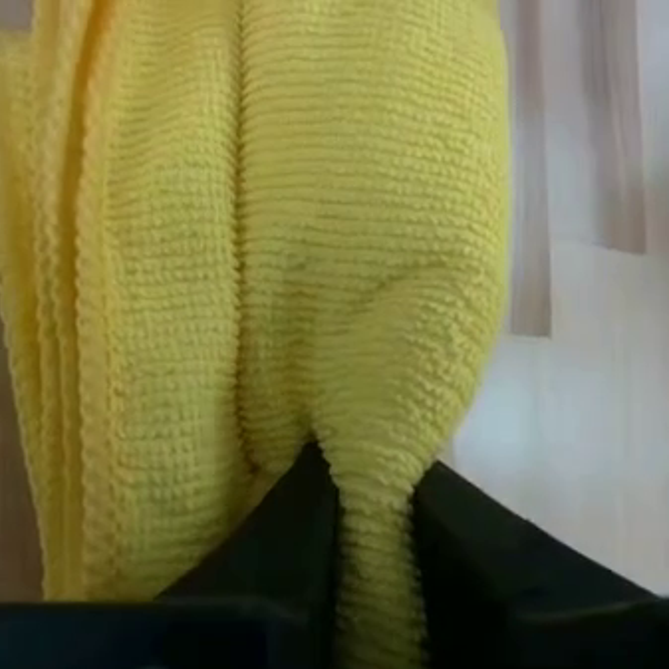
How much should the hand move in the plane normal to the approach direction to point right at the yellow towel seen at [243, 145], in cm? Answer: Left: 1.9 centimeters; up: 5.3 centimeters
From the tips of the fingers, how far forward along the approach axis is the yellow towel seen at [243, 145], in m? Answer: 0.006 meters
